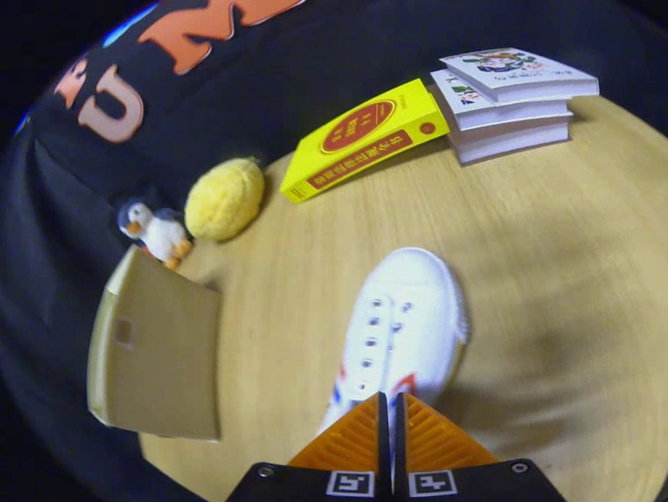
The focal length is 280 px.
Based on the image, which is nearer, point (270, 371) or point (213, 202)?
point (270, 371)

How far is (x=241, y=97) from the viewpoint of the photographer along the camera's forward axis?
555mm

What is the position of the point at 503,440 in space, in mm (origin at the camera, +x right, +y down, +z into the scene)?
(110, 149, 125)

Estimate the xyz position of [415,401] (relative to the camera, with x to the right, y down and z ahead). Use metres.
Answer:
(0.038, 0.086, 0.118)

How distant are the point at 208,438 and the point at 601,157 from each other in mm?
624

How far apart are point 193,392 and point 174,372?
3.8cm

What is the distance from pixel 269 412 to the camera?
0.254 meters

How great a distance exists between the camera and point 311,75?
50.0cm

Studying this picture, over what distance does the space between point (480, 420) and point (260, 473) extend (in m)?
0.165

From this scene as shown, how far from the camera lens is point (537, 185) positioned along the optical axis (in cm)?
23.1

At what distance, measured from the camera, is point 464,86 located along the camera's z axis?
0.936 feet

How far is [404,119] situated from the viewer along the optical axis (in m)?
0.313

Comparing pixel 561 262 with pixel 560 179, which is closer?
pixel 561 262

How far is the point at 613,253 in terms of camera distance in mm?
149

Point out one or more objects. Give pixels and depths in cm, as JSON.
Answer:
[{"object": "white shoe", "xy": [405, 327], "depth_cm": 17.0}, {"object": "box", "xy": [160, 358], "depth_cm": 28.1}]

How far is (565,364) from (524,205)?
17.5cm

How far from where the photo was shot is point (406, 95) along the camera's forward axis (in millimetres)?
354
